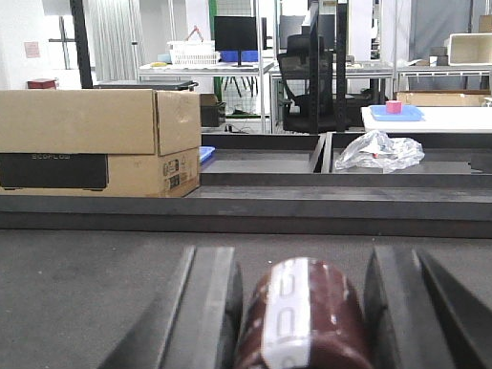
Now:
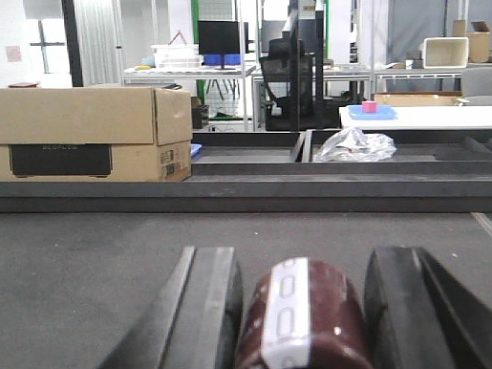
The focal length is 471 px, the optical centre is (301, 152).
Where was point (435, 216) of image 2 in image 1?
[479, 242]
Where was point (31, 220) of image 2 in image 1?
[18, 238]
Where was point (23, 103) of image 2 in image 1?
[10, 107]
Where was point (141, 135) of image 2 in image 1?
[141, 144]
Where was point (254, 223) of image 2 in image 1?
[268, 247]
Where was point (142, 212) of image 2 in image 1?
[142, 231]
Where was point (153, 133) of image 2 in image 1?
[154, 142]
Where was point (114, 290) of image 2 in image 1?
[99, 335]
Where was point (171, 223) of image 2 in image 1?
[173, 245]
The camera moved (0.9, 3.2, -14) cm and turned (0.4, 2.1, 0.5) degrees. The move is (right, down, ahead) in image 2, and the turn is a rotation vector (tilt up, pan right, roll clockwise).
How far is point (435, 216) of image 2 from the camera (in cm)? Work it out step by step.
Match in image 1: (479, 242)
Lens distortion: small
With the camera's turn undone = (479, 242) rotated by (-0.4, -2.1, -0.5) degrees = (461, 243)
Shift in y = 243 - 216 = 27 px
Pixels from centre = 243 - 152 = 91 px
Depth = (focal length * move down - pixels from centre * move ahead) / shift = (471 * 3.2 - 91 * (-14)) / 27 = (1507.2 - (-1274)) / 27 = 2781.2 / 27 = 103.0 cm
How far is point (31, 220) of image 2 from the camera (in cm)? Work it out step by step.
Match in image 1: (18, 238)
Lens distortion: small
With the camera's turn undone = (18, 238) rotated by (-0.4, -2.1, -0.5) degrees = (-6, 246)
Shift in x = -6 - 31 = -37 px
Pixels from centre = -6 - 301 = -307 px
Depth = (focal length * move right - pixels from centre * move ahead) / shift = (471 * 0.9 - (-307) * (-14)) / (-37) = (423.9 - 4298) / (-37) = -3874.1 / (-37) = 104.7 cm
